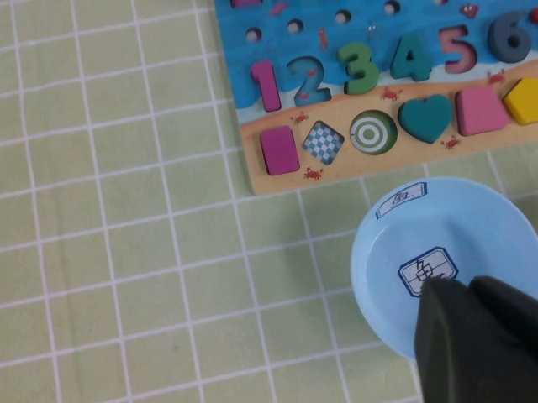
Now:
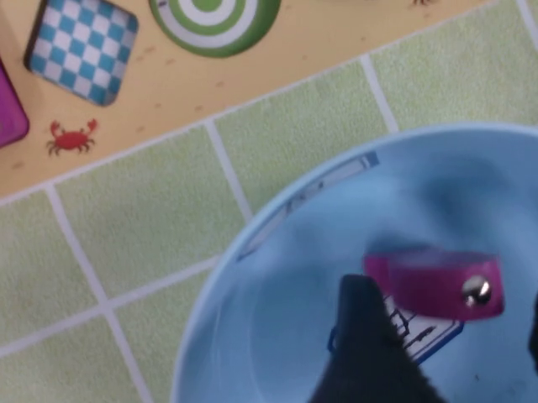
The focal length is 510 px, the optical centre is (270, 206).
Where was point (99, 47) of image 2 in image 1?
[327, 145]
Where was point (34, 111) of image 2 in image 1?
[300, 163]
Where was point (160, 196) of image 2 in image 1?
[339, 202]
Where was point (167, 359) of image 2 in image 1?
[330, 266]
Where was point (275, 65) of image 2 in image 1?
[391, 162]
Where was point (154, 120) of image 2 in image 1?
[342, 173]
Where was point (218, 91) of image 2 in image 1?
[368, 167]
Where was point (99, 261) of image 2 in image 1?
[311, 222]
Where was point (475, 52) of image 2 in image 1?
[469, 170]
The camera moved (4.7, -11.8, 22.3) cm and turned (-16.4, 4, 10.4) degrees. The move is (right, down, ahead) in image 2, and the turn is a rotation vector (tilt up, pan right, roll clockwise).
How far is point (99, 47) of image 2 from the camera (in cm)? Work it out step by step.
Match in image 1: (327, 145)
Lens distortion: small
Without the rotation = (327, 145) rotated by (16.4, -4, -10.4) degrees = (267, -18)
Parallax in x = 267 − 99 = 168 px
Pixels from centre = 267 − 270 = -3 px
Depth = (focal length × move right − pixels from centre × move ahead) / parallax = (510 × 4.7 − (-3) × 22.3) / 168 = (2397 − (-66.9)) / 168 = 2463.9 / 168 = 14.7 cm
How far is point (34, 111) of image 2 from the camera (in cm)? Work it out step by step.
Match in image 1: (300, 163)
Lens distortion: small
Without the rotation = (300, 163) rotated by (16.4, -4, -10.4) degrees = (242, 7)
Parallax in x = 242 − 34 = 208 px
Pixels from centre = 242 − 270 = -28 px
Depth = (focal length × move right − pixels from centre × move ahead) / parallax = (510 × 4.7 − (-28) × 22.3) / 208 = (2397 − (-624.4)) / 208 = 3021.4 / 208 = 14.5 cm
